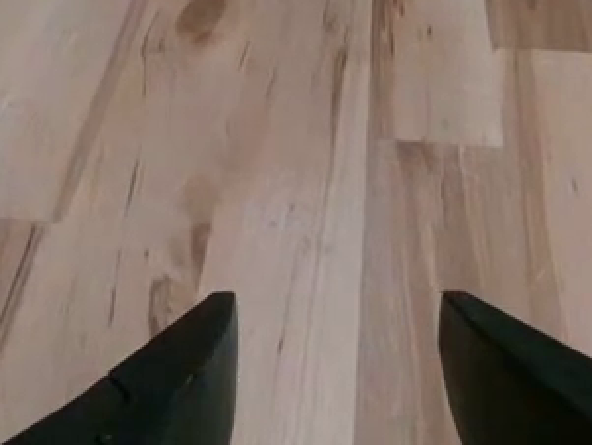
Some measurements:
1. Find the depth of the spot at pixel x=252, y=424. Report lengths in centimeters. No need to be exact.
~15 cm
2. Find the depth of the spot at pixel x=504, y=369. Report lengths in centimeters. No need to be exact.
~8 cm
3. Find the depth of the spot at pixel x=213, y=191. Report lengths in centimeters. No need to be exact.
~20 cm
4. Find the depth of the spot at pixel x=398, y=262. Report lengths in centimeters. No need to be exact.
~18 cm
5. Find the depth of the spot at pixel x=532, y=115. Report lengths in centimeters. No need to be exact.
~22 cm
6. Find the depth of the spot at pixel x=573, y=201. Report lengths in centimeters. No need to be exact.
~19 cm
